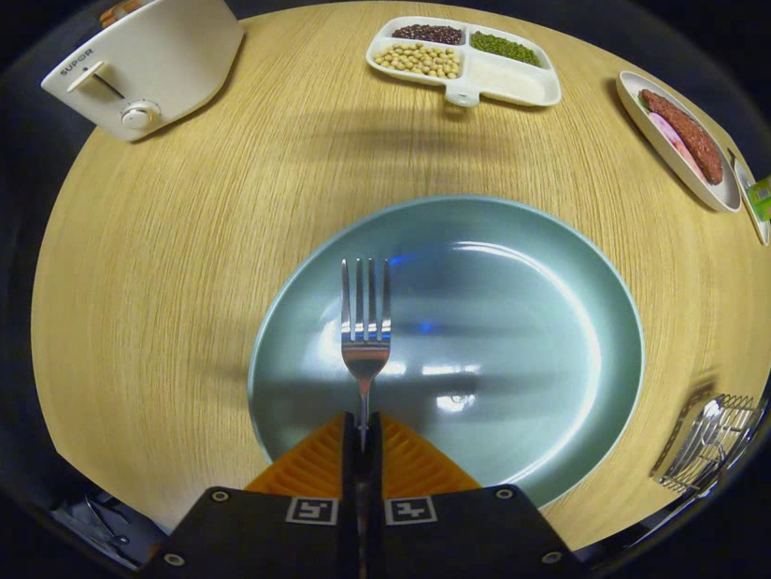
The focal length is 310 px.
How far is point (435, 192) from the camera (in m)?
0.173
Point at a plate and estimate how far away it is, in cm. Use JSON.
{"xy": [511, 376], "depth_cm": 14.9}
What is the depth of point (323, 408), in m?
0.152
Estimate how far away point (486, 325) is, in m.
0.153
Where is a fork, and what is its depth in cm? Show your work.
Location: (362, 340)
Opposite edges: (342, 354), (388, 354)
Span in the image = 388 - 342 = 46 px
Actual span ≈ 2.2 cm
Distance = focal length · actual span / span in the image = 310 · 2.2 / 46 = 14.8 cm
